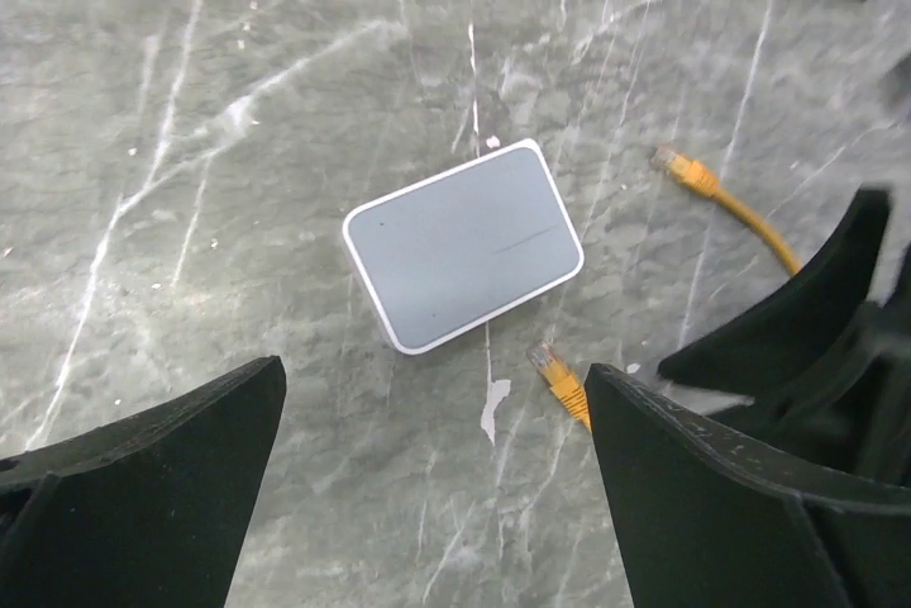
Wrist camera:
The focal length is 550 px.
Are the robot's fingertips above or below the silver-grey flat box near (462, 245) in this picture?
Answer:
below
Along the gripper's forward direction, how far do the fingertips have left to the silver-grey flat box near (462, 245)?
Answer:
9.8cm
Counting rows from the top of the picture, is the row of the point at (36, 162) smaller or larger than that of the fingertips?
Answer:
smaller
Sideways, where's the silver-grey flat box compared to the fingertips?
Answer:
right by 0.8cm
